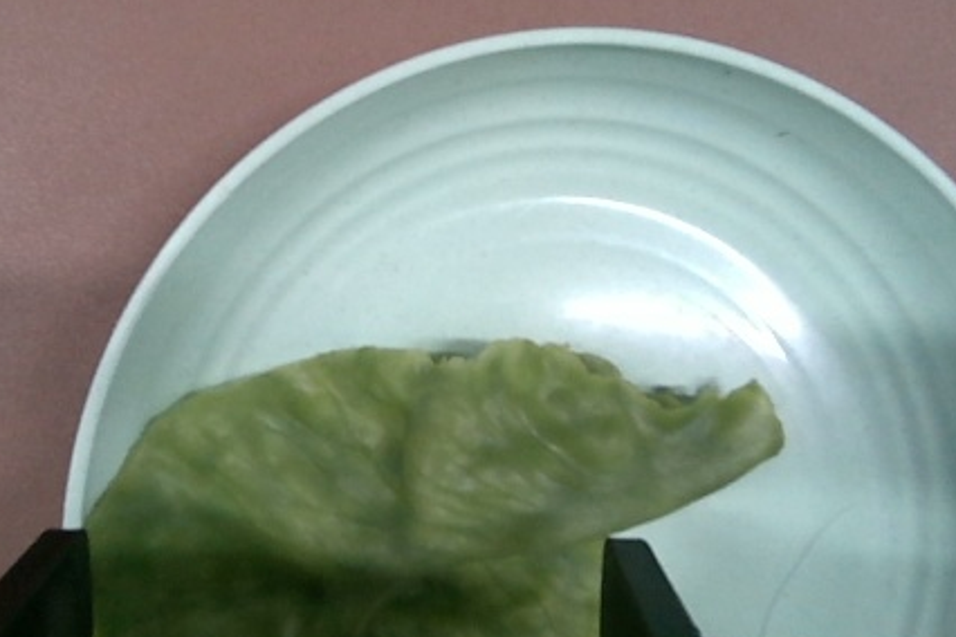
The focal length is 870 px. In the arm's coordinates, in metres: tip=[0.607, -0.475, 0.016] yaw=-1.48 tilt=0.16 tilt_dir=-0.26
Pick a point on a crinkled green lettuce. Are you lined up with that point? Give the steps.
Crinkled green lettuce: at (346, 541)
Going straight down, the gripper lands at: (348, 562)
Error right in the picture ≈ -0.001 m
Error up in the picture ≈ 0.004 m
Picture right, in the arm's axes = (cos(yaw), sin(yaw)) = (cos(-1.48), sin(-1.48)) = (0.091, -0.996)
Picture up, in the arm's axes = (-sin(yaw), cos(yaw)) = (0.996, 0.091)
Move = error right × picture right + error up × picture up = -0.001 × (0.091, -0.996) + 0.004 × (0.996, 0.091) = (0.004, 0.001) m
New position = tip + move = (0.607, -0.475) + (0.004, 0.001) = (0.611, -0.474) m
Distance to move = √(0.004² + 0.001²) = 0.004 m
Lined up (within 0.02 m)? 0.004 < 0.02, so yes
